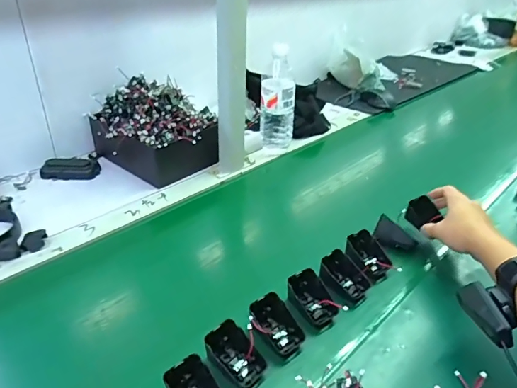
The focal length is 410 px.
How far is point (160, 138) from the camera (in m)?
0.756
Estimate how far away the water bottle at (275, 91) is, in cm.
86.5
